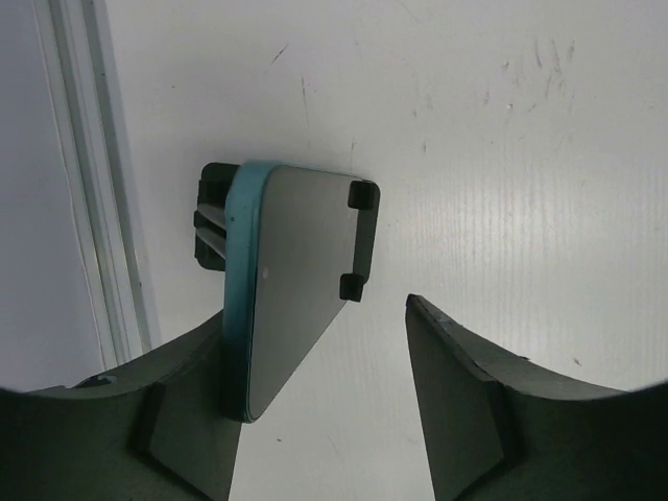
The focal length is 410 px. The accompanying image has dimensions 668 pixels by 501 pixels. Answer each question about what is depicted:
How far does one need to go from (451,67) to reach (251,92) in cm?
12.5

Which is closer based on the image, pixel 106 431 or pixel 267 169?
pixel 106 431

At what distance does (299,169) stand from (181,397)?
0.070 metres

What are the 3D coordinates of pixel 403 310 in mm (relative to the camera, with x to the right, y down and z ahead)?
(46, 37, 280)

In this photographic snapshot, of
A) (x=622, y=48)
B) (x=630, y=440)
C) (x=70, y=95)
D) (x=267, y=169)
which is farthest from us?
(x=70, y=95)

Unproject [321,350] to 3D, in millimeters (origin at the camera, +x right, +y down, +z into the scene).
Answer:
(-10, 65, 287)

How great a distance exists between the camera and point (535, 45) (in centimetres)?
24.7

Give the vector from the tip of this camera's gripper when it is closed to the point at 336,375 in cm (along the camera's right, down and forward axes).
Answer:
(0.2, 6.7, 14.1)

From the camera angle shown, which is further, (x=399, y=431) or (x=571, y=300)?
(x=399, y=431)

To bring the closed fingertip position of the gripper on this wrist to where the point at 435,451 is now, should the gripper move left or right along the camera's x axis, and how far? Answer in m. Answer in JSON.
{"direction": "right", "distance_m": 0.028}

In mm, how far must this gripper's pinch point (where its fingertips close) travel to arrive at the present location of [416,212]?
138

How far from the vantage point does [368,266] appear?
26.8 centimetres

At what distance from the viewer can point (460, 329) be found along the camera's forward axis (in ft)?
0.355

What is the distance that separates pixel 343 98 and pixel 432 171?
7.3 cm

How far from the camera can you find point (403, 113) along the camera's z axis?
256 millimetres

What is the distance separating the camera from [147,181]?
269 mm

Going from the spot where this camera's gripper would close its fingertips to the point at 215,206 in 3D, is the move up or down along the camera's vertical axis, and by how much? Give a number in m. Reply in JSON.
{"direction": "up", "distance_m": 0.048}

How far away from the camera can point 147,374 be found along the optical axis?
0.259 feet

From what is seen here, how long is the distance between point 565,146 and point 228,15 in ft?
0.740

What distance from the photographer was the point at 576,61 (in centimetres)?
24.8

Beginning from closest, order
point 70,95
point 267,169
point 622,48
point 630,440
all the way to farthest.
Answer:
point 630,440
point 267,169
point 622,48
point 70,95

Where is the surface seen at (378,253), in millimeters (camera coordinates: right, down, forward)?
(28, -3, 274)

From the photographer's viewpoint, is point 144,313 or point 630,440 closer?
point 630,440

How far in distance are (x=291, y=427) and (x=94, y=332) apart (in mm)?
165

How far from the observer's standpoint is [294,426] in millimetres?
299

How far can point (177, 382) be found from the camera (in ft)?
0.249

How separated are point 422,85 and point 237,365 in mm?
216
